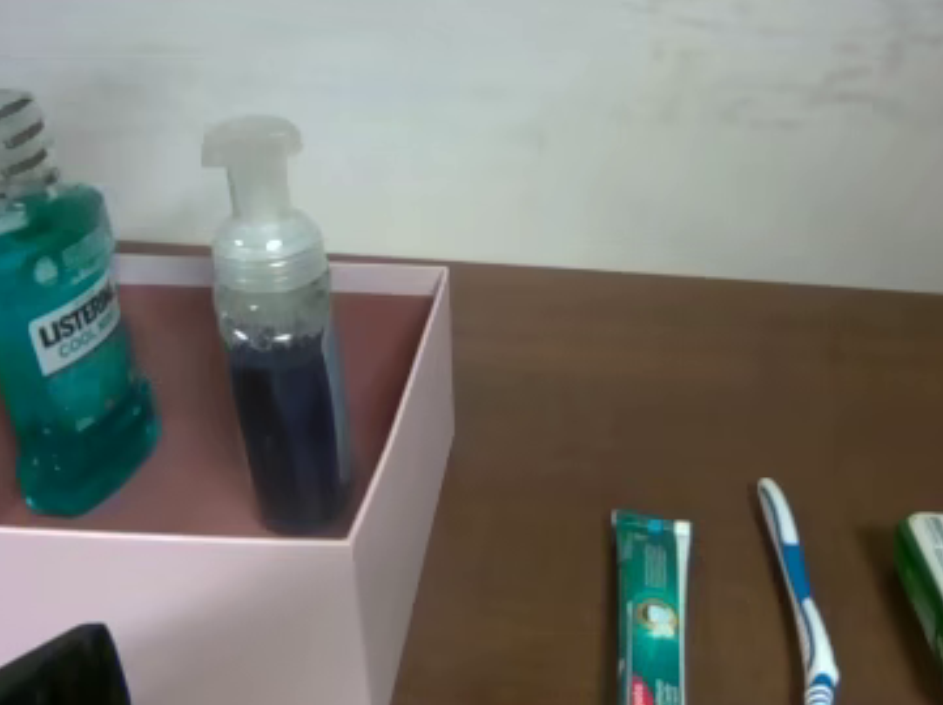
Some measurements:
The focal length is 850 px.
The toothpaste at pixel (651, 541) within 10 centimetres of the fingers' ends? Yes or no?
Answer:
No
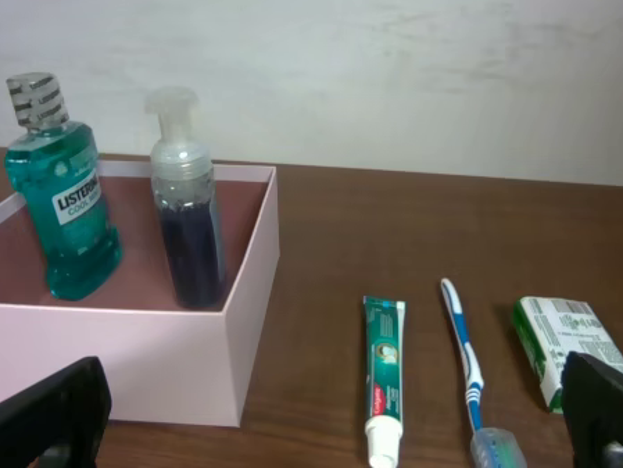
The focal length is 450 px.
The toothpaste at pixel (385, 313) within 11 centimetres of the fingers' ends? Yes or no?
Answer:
No
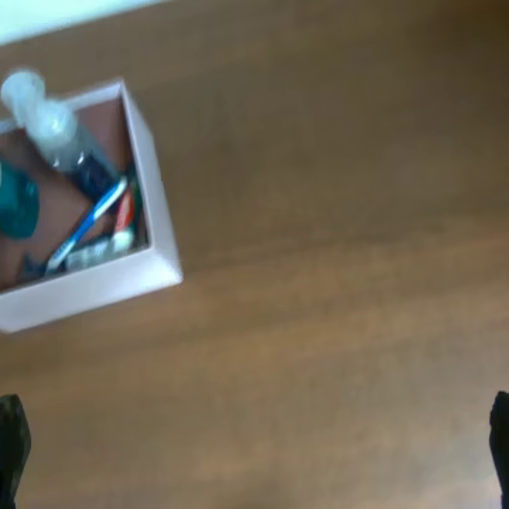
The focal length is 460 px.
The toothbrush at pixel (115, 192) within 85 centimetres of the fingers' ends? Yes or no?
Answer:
Yes
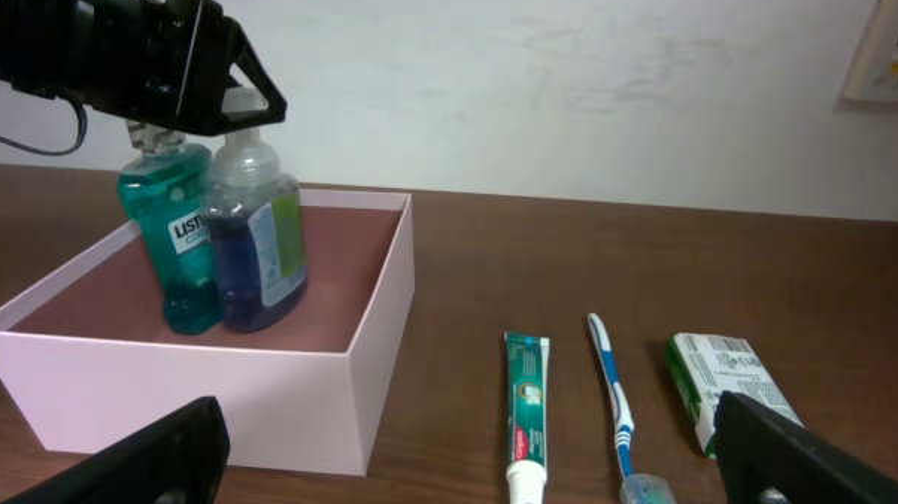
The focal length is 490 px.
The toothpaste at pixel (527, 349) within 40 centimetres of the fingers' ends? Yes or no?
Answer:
Yes
